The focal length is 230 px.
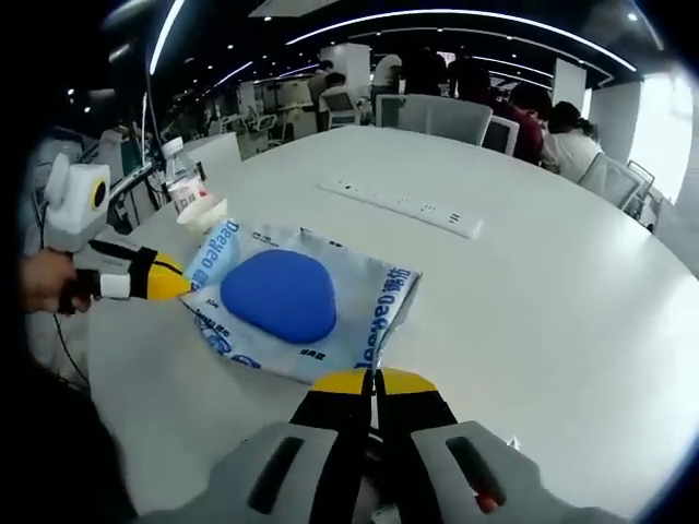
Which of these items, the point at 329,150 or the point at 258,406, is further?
the point at 329,150

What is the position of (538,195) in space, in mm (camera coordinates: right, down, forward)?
(420, -173, 431)

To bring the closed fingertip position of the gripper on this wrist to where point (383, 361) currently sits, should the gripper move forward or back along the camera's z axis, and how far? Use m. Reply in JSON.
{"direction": "forward", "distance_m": 0.056}

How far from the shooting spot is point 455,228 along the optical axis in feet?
1.05

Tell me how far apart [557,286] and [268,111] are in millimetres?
5584

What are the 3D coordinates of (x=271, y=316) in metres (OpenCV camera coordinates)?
(-0.082, 0.042, 0.181)

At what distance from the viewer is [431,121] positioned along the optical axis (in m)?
0.90

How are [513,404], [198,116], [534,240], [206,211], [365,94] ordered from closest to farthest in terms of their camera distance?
[513,404] < [206,211] < [534,240] < [365,94] < [198,116]

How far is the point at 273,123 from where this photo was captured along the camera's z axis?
3.77 m

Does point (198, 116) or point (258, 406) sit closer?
point (258, 406)

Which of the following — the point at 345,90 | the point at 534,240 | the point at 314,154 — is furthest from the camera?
the point at 345,90

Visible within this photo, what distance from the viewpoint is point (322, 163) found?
1.809ft

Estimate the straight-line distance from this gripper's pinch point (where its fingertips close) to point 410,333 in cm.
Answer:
7.9

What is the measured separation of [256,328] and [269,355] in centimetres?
2.9

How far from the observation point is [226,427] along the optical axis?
13.1 cm

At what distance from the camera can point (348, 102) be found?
226.5 cm

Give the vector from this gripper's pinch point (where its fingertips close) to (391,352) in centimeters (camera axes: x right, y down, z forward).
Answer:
(0.9, 1.9, 6.1)

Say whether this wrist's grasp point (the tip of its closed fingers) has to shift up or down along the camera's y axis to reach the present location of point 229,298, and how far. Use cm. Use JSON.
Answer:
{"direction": "up", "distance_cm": 2.5}

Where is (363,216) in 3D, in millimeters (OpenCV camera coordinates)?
(-7, -76, 347)

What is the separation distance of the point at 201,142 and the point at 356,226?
261.2 centimetres

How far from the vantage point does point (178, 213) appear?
0.821 ft

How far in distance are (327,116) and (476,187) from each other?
298.9 centimetres

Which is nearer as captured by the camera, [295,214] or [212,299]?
[212,299]

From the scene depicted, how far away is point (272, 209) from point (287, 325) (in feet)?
0.91

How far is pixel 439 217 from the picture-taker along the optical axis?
0.34 metres

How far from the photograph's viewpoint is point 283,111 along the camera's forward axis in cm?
368.3

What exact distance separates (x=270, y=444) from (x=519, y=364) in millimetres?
211
